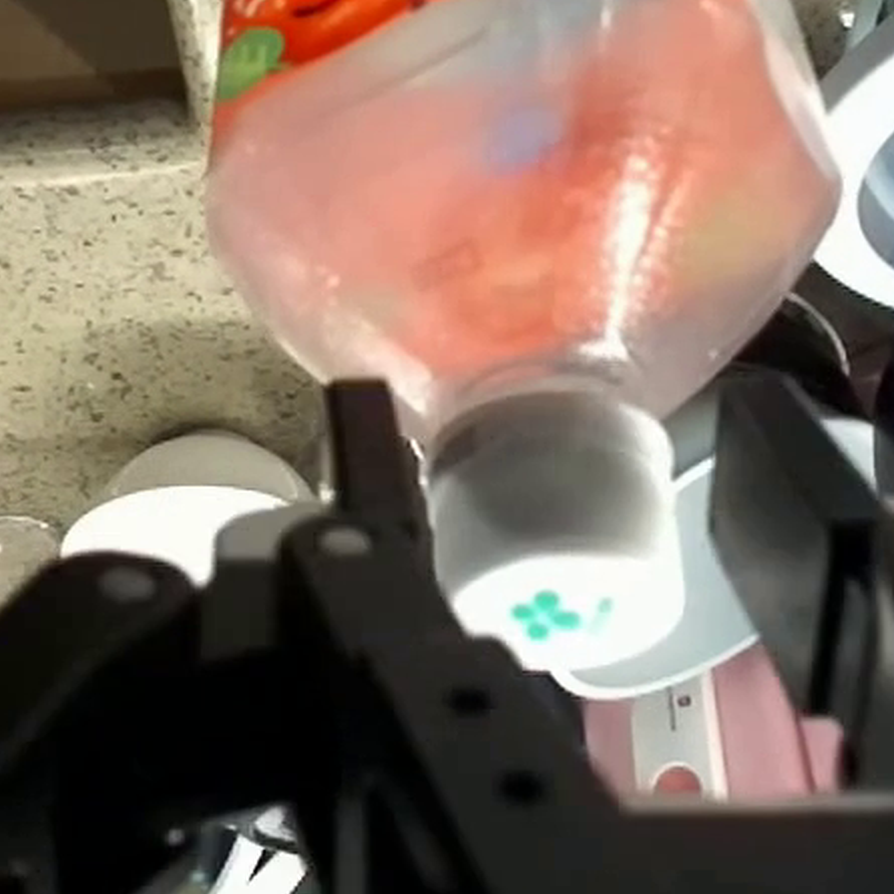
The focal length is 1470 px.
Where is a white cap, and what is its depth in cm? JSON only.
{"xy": [551, 463], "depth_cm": 18.2}
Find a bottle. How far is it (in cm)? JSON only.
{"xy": [525, 195], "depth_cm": 19.5}
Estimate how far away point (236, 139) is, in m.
0.216
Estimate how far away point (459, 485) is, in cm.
18.6
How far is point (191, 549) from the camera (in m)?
0.640
